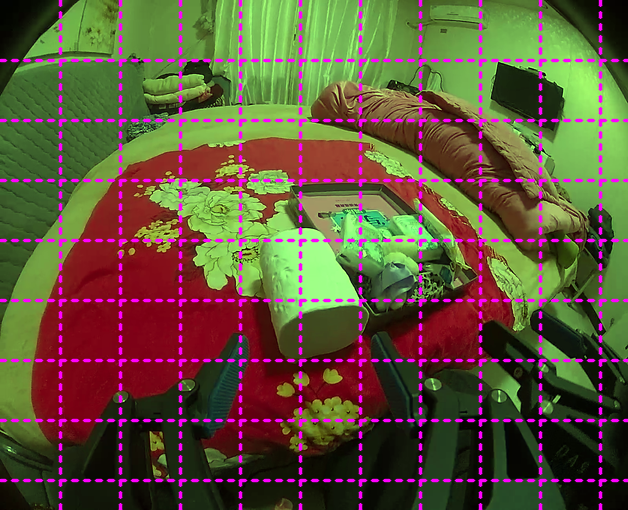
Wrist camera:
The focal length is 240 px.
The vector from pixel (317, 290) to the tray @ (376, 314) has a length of 8.1 cm.
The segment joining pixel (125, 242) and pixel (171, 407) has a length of 39.4 cm.
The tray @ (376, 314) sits 25.1 cm from the camera.
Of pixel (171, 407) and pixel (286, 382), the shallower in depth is pixel (171, 407).
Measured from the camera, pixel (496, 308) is 31.9 cm away.
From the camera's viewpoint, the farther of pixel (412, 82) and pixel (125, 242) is pixel (412, 82).
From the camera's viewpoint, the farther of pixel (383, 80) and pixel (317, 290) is pixel (383, 80).
